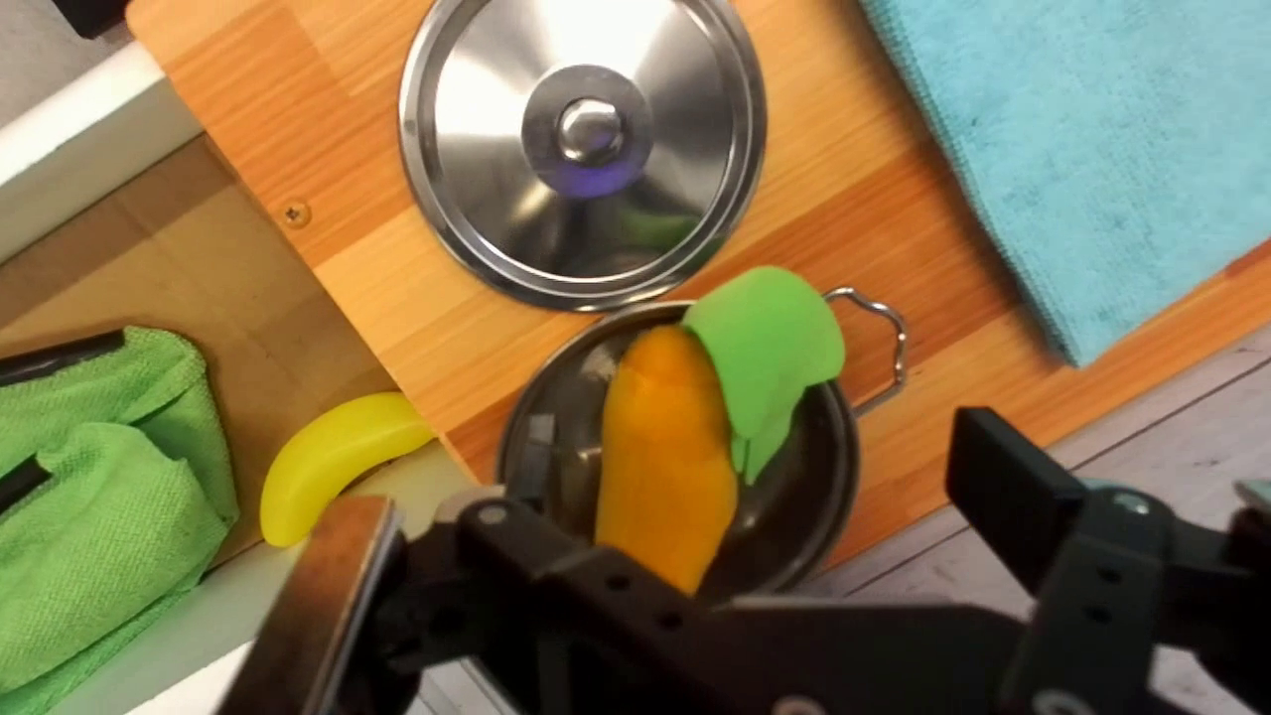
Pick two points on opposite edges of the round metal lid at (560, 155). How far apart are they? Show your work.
True span ≈ 9.7 cm
Endpoints: (403, 155), (761, 155)
Span in the image = 761 - 403 = 358 px
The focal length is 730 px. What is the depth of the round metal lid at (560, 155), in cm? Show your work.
Distance from the camera = focal length * true span / span in the image = 730 * 9.7 / 358 = 19.8 cm
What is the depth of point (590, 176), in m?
0.201
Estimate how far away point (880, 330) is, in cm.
22.2
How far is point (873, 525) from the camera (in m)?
0.241
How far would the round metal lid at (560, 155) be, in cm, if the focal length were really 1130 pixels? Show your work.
Distance from the camera = focal length * true span / span in the image = 1130 * 9.7 / 358 = 30.6 cm
